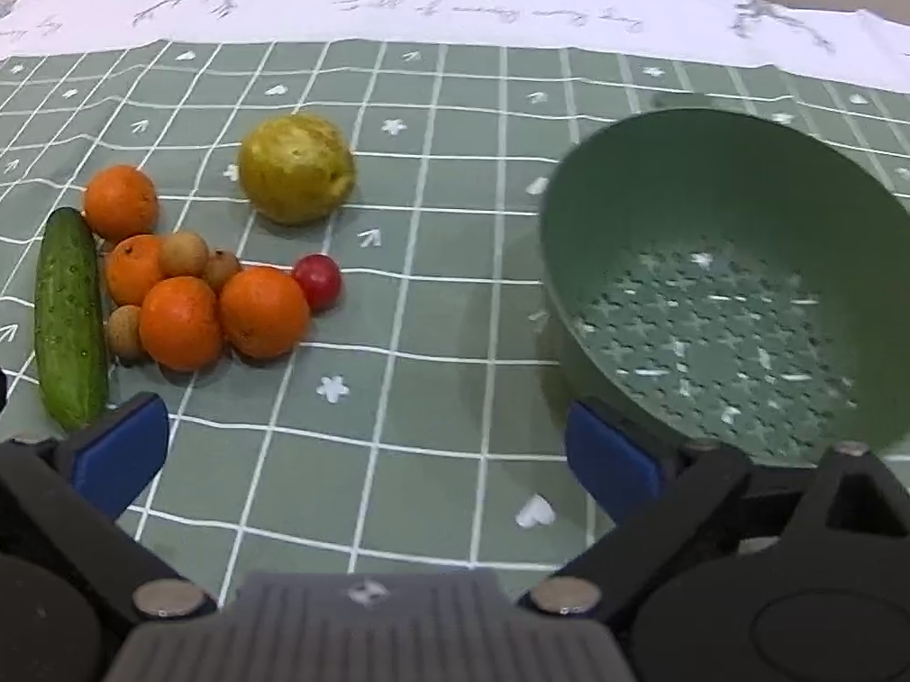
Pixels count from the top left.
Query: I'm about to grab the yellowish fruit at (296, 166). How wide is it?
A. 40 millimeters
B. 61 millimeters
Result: B.
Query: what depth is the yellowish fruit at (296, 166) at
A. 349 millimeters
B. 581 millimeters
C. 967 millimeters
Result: A.
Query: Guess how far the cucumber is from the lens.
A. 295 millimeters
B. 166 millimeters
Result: A.
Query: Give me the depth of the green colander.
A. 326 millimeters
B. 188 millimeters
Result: A.
